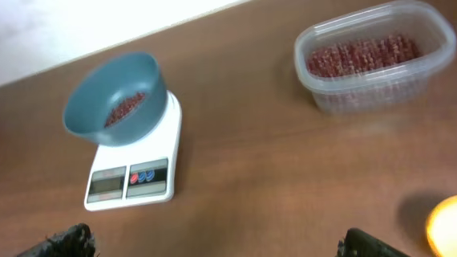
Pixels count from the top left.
From the wrist camera, does the bowl near (x=128, y=75) show up left or right of the gripper? left
What advance is still needed to bring the fingertips level with the yellow scoop? Write numbers in words. twelve centimetres
From the wrist camera, does the yellow scoop show up left or right of the gripper? right
Forward gap along the approach axis between gripper tips and the bowl near (x=128, y=75)? Write numbers in words. thirty-nine centimetres
